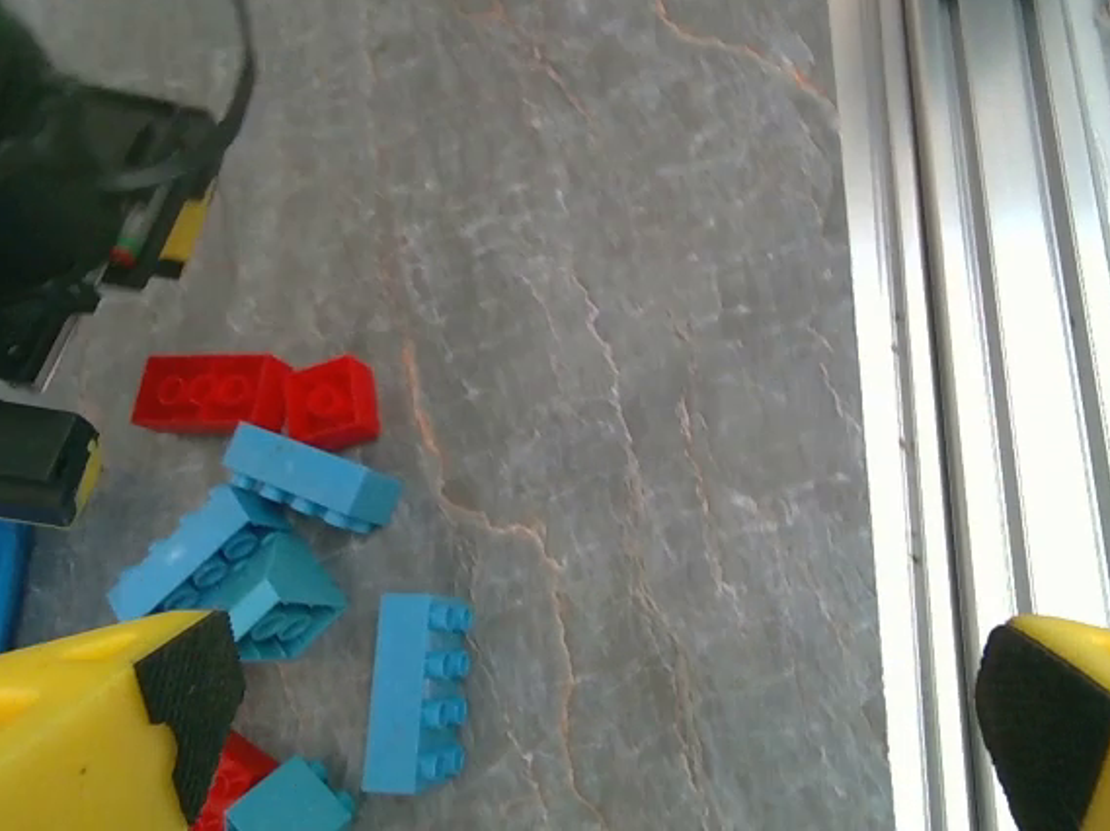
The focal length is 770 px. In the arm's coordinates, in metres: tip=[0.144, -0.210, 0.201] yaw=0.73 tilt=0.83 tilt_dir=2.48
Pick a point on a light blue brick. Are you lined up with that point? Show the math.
Light blue brick: pixel (215, 537)
Where the gripper would land, going straight down: (724, 654)
Error right in the image ≈ -0.191 m
Error up in the image ≈ 0.043 m
Image right, in the arm's axes = (cos(yaw), sin(yaw)) = (cos(0.73), sin(0.73)) = (0.745, 0.667)
Image up, in the arm's axes = (-sin(yaw), cos(yaw)) = (-0.667, 0.745)
Move = error right × image right + error up × image up = -0.191 × (0.745, 0.667) + 0.043 × (-0.667, 0.745) = (-0.171, -0.095) m
Goal = tip + move = (0.144, -0.210) + (-0.171, -0.095) = (-0.027, -0.305) m
Distance to move = √((-0.171)² + (-0.095)²) = 0.196 m
Lined up (within 0.02 m)? 0.196 ≥ 0.02, so no
